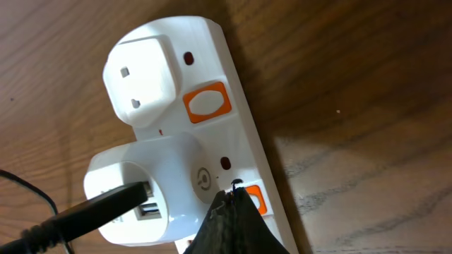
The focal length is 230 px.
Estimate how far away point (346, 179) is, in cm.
11.3
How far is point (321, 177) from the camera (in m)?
0.118
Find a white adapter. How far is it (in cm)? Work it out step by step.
Location: (173, 85)
Endpoints: (84, 185), (254, 127)
Apparent span = √((254 − 84)² + (185 − 127)²) = 180 px
Real span ≈ 8.9 cm
Depth = focal length × real span / apparent span = 230 × 8.9 / 180 = 11.4 cm
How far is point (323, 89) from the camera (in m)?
0.110
